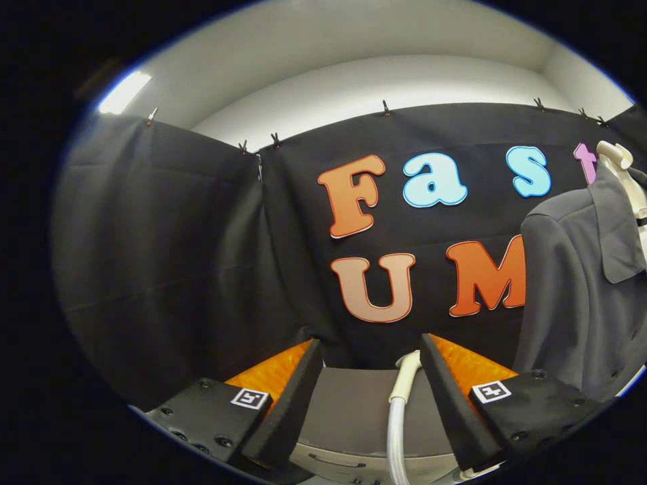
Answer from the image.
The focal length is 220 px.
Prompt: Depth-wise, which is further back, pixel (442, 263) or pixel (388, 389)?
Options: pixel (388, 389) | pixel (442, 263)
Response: pixel (442, 263)

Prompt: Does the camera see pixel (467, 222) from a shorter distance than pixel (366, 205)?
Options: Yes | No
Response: Yes

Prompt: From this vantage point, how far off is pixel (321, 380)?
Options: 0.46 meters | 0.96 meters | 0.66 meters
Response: 0.46 meters

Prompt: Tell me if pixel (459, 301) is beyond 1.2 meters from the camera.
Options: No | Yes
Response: No

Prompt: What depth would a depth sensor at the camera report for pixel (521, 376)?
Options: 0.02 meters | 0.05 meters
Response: 0.05 meters

